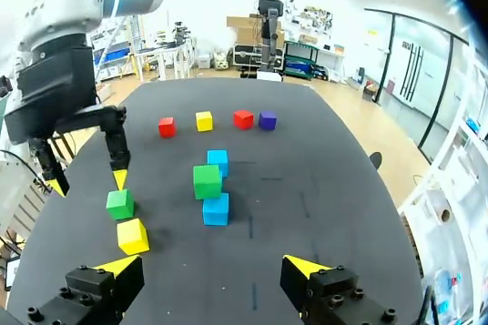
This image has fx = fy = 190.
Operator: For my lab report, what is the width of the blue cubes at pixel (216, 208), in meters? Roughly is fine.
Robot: Best guess: 0.03 m.
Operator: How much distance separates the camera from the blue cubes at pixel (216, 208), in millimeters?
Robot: I'd say 225 mm.
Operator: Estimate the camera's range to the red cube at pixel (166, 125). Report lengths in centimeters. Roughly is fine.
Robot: Estimated at 36 cm.
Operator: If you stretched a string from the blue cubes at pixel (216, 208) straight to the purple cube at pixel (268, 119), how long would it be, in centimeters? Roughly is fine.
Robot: roughly 25 cm
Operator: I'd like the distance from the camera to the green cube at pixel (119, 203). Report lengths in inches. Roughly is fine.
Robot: Roughly 9 in.
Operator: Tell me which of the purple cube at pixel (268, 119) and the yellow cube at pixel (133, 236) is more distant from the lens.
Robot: I'd go with the purple cube.
